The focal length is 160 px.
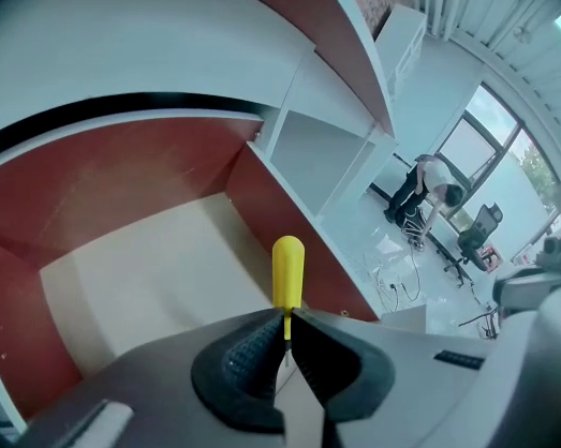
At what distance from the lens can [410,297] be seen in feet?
3.337

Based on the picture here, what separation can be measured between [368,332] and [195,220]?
8.73 inches

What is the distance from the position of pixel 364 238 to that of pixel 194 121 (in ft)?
4.714

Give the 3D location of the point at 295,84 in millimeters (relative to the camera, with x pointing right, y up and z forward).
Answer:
(16, 155, 148)

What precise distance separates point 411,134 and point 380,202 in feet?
3.546

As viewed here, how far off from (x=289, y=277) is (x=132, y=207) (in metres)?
0.180

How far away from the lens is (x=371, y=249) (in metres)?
1.237

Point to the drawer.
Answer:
(143, 280)

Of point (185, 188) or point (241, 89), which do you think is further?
point (185, 188)

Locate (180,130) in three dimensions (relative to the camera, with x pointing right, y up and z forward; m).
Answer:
(-0.084, 0.080, 0.116)

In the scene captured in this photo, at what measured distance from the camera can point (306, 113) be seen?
210mm

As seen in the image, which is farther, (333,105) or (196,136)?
(333,105)

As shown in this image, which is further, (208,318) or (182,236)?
(182,236)

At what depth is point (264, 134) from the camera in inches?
7.24

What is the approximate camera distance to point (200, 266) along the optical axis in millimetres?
182

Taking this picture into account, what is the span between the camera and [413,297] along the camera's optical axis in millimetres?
1033

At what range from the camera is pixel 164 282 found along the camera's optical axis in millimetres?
151

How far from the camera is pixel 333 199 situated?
1.022 meters
